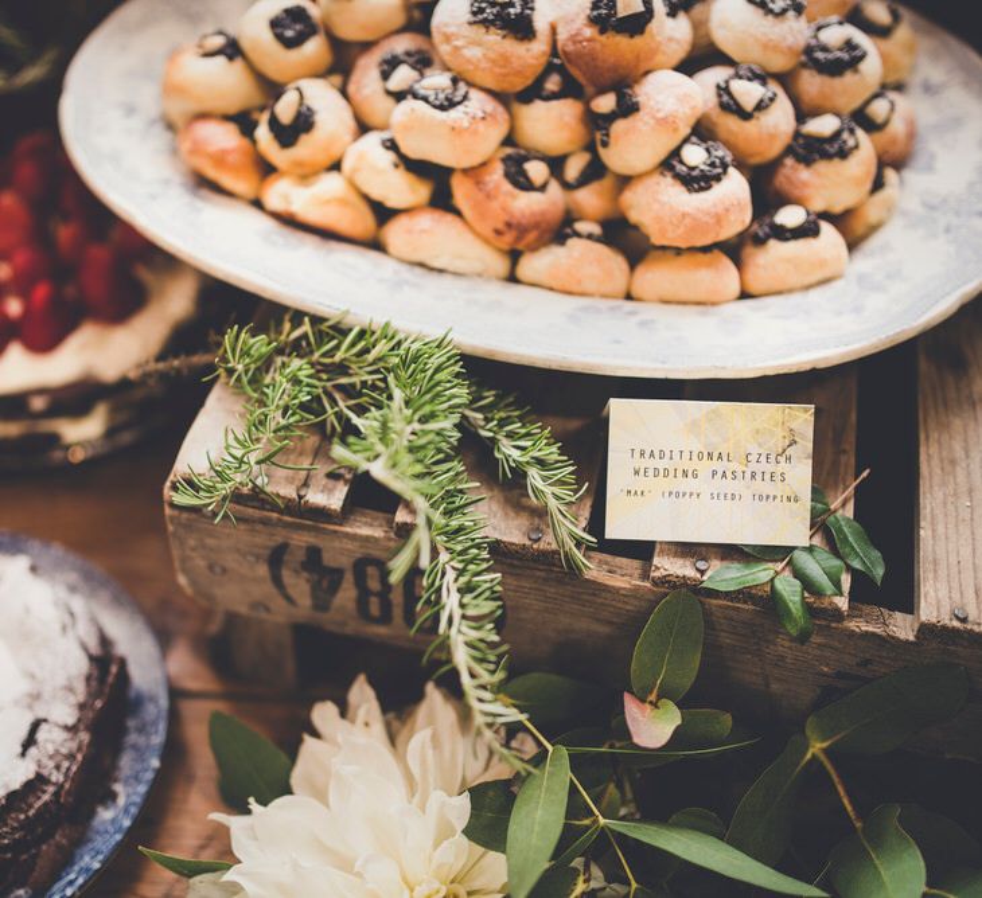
The wooden crate at <631, 578> sits 0.573 m from the camera.
Tip to tip, the printed card sign at <709, 472> measures about 0.080 m.
At full length, the green leaf at <889, 709> measures close to 0.064 m.
Comparing the green leaf at <889, 709> and the small round pastry at <441, 243>, the smaller distance from the camera belongs to the green leaf.
Lengthwise, the small round pastry at <441, 243> comes in at around 0.058 m.
A string stretched from the wooden crate at <631, 578> to the green leaf at <889, 709> would measure 0.110 m.
